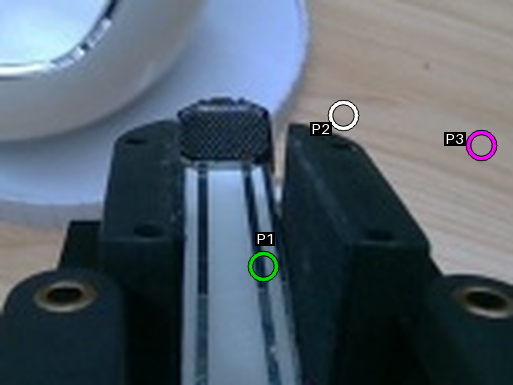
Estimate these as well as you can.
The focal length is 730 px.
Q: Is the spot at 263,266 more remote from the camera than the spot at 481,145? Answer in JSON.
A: {"value": false}
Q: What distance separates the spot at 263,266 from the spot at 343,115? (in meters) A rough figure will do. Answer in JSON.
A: {"value_m": 0.18}
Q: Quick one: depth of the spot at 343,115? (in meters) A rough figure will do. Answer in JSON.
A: {"value_m": 0.27}
